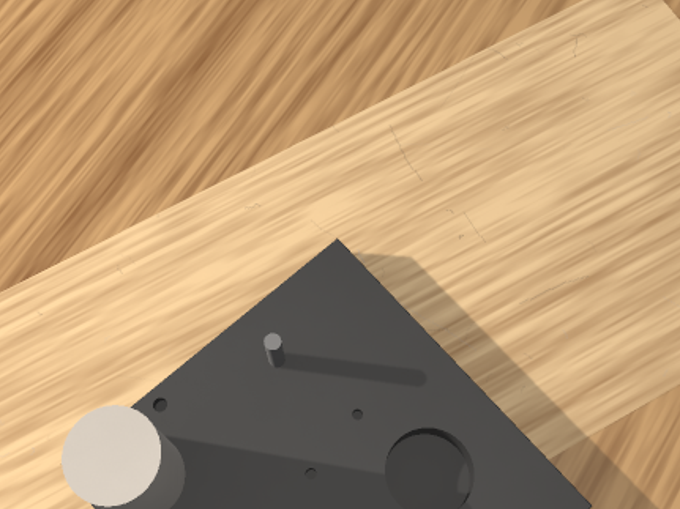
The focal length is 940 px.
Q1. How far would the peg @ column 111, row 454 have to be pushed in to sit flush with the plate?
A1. 6.4 cm

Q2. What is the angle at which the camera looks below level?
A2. 69°

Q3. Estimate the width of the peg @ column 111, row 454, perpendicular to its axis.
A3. 4.1 cm

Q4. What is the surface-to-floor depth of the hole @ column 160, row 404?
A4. 0.7 cm

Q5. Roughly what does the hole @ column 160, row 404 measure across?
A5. 0.7 cm

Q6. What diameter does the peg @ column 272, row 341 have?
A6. 0.8 cm

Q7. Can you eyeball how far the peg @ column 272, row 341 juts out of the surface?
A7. 3.3 cm

